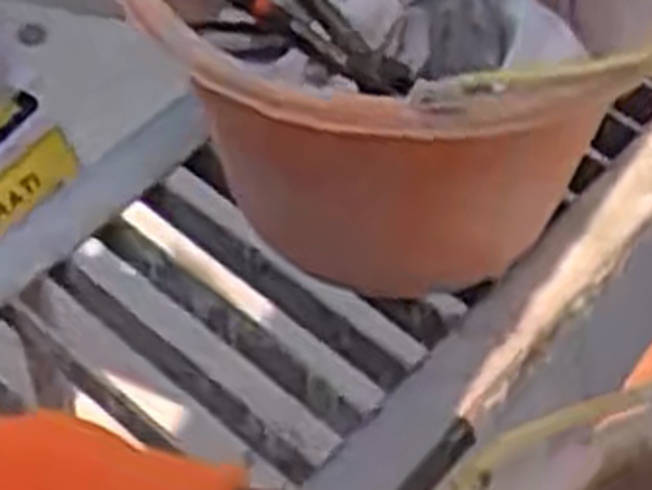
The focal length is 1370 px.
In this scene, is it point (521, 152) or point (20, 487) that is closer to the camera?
point (20, 487)

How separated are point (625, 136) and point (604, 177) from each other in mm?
43

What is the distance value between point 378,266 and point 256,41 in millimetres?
144

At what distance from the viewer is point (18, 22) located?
3.705 ft

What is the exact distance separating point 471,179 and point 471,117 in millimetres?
77

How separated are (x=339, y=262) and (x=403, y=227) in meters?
0.07

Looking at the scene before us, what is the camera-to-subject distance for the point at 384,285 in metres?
0.76

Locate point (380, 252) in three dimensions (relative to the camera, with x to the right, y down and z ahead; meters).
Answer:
(0.029, 0.004, 0.739)

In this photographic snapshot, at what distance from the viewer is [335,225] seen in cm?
75.2

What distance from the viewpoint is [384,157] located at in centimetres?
66.6

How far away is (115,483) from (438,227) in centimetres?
46.9

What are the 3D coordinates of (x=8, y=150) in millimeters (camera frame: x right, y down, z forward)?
(-272, -82, 1183)

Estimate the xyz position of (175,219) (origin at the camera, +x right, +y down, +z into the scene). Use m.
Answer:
(-0.089, -0.015, 0.815)

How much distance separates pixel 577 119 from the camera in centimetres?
56.8

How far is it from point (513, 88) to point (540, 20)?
0.575ft

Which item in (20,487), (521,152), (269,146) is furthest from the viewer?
(269,146)

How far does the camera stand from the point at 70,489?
0.23 metres

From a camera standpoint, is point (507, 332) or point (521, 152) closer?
point (521, 152)

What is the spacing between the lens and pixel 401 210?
0.69m

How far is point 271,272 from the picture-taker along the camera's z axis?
776 millimetres

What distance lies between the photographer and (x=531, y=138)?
58.6 centimetres

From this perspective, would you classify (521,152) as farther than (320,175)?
No

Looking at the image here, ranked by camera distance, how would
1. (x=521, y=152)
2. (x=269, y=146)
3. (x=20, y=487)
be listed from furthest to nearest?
(x=269, y=146), (x=521, y=152), (x=20, y=487)
